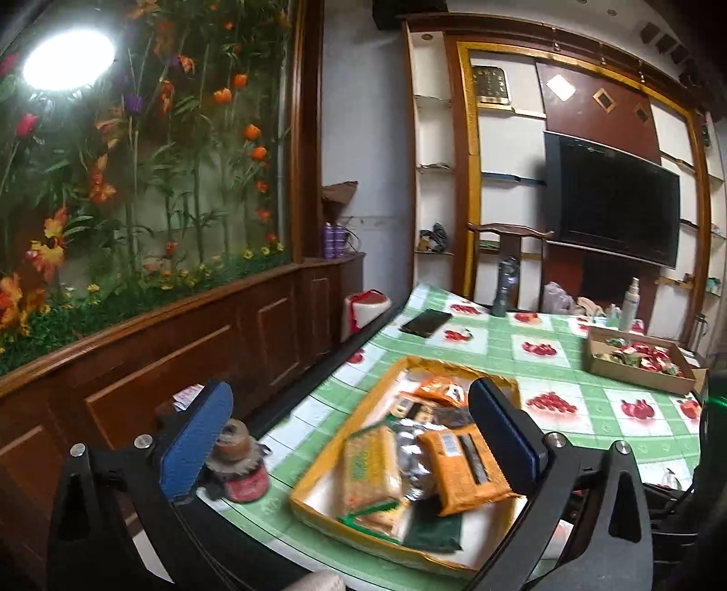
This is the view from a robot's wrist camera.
30cm: is the small red-labelled jar seen at (243, 475) farther than that from the camera?
A. No B. Yes
A
Let me know the depth of pixel (263, 282).
A. 126cm B. 255cm C. 516cm D. 62cm
A
In this picture, how far from the camera is the long cracker pack seen at (370, 468)?
A. 98cm B. 35cm C. 58cm D. 21cm
D
Is pixel (374, 324) more in the foreground than pixel (540, 197)?
A. No B. Yes
B
At what distance from the camera does pixel (408, 318) appear?
A. 139cm B. 275cm C. 35cm D. 70cm
D
Let me know the depth of pixel (316, 166).
A. 52cm B. 158cm C. 90cm
B
Straight-line distance, pixel (408, 318) to pixel (427, 64)?
A. 115cm B. 287cm C. 182cm
C
At what distance from the camera does pixel (427, 64) appear?
A. 136cm B. 536cm C. 1066cm D. 270cm
A
